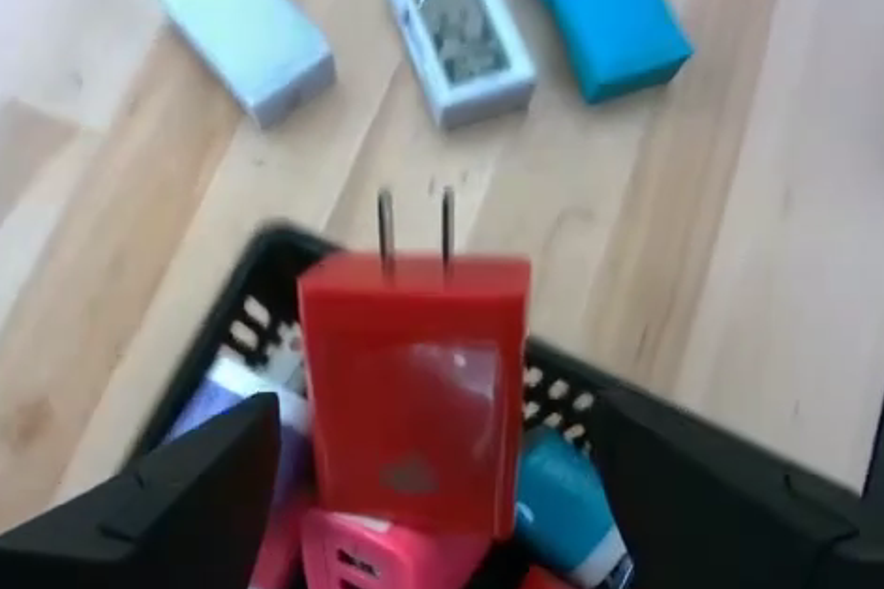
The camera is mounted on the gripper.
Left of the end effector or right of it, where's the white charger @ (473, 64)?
Right
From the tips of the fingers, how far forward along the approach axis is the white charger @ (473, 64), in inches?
4.9 in
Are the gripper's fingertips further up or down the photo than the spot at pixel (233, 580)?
Up
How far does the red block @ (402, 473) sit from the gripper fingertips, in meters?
0.014 m
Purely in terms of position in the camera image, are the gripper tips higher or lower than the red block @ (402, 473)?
Higher
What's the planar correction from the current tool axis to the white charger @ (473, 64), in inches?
Right by 0.8 in, up by 2.5 in
